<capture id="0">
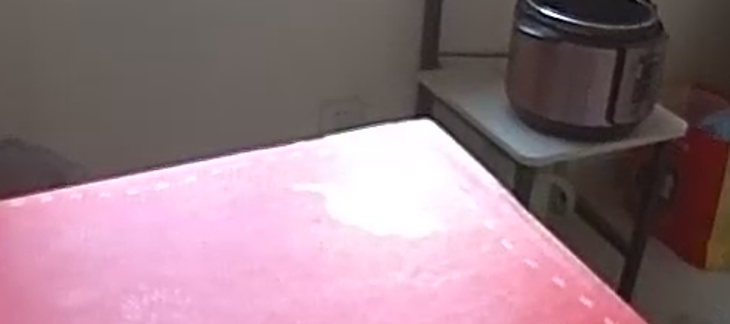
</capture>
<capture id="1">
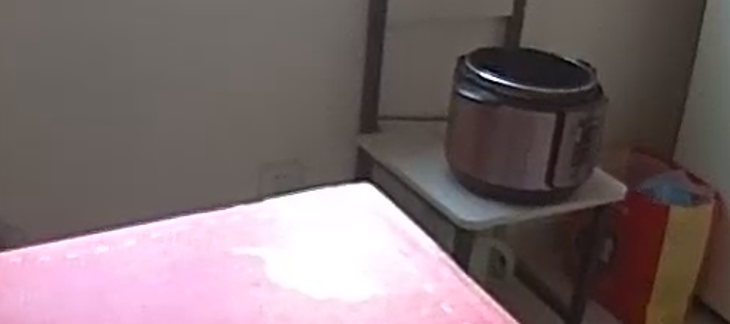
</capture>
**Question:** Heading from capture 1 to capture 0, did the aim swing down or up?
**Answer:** Down

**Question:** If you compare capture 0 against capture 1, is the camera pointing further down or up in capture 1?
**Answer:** Up

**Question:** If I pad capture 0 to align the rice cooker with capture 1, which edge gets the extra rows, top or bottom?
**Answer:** Top

